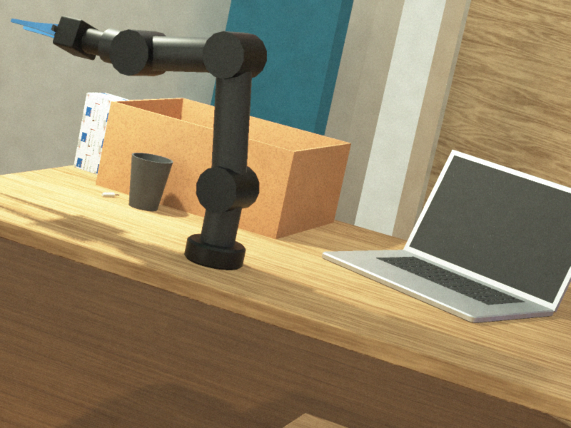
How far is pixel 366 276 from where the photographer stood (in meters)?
2.35

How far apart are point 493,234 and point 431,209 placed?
0.507ft

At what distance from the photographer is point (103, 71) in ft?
18.14

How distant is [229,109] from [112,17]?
343.2 cm

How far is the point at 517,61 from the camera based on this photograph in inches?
241.13

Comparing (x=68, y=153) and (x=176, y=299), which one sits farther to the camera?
(x=68, y=153)

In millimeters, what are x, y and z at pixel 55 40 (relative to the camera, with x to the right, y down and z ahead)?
(-393, -297, 2281)

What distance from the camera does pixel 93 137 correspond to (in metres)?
2.75

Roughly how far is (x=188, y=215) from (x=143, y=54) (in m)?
0.45

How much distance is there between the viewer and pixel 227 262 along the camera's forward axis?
7.195 feet

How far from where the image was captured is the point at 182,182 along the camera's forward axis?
2.57 metres

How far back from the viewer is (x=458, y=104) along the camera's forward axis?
6.45 metres

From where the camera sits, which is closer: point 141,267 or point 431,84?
point 141,267

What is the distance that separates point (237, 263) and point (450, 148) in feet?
14.36

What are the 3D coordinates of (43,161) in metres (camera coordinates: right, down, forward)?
(-0.995, -0.216, 5.503)

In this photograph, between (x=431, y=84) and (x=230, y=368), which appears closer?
(x=230, y=368)

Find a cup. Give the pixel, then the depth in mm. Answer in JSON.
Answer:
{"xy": [148, 180], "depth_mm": 2493}

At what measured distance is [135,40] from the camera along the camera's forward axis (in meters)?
2.20
